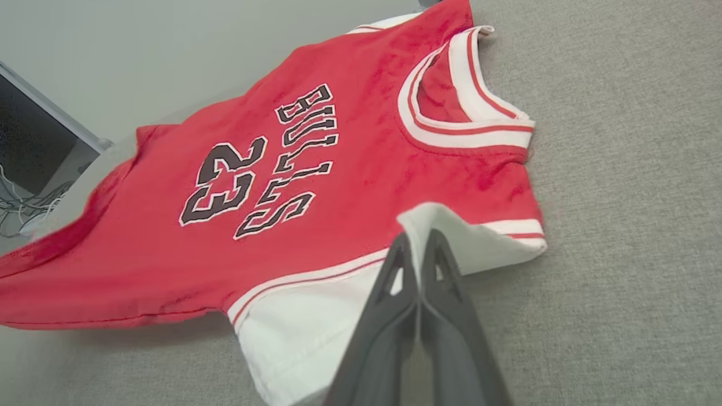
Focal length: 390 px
1. Find the depth of point (254, 57). Answer in a sentence.
From where the picture was taken, point (254, 57) is about 89 cm away.
2. I'd like to know the distance between point (146, 267) and point (272, 369). Answer in a sentence.
A straight line from point (146, 267) to point (272, 369) would be 19 cm long.
3. Which is at less depth: point (146, 267) or point (157, 7)? Answer in a sentence.
Checking point (146, 267) against point (157, 7), the one with less depth is point (146, 267).
4. From the camera's viewpoint, is point (225, 161) closer in than point (527, 224)? (Y/N)
N
